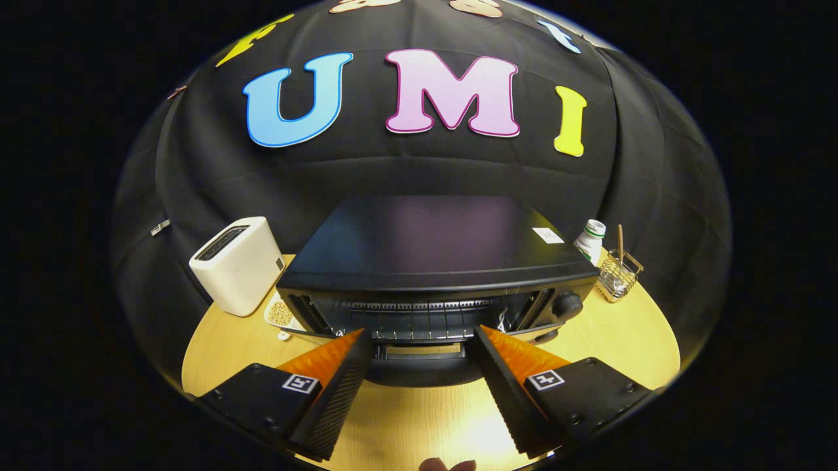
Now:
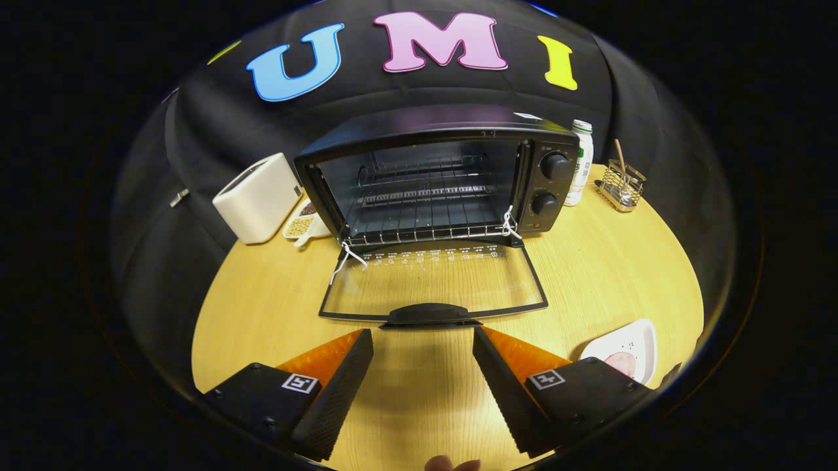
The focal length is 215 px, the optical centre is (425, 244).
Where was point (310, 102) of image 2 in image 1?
[302, 155]
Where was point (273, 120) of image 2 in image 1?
[261, 167]
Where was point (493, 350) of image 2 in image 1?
on the gripper
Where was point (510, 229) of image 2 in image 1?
hidden
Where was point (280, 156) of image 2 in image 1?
[263, 221]
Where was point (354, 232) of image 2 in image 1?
hidden
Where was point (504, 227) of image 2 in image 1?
hidden
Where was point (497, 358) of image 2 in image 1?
on the gripper
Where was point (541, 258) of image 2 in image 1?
hidden
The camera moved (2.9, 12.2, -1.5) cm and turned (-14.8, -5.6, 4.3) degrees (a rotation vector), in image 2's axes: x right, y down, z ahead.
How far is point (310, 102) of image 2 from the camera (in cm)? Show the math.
Same point in image 1: (302, 155)
Lens distortion: too large to triangulate
Estimated depth ≈ 41.8 cm
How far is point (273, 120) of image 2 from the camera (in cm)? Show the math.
Same point in image 1: (261, 167)
Lens distortion: too large to triangulate
Estimated depth ≈ 42.4 cm
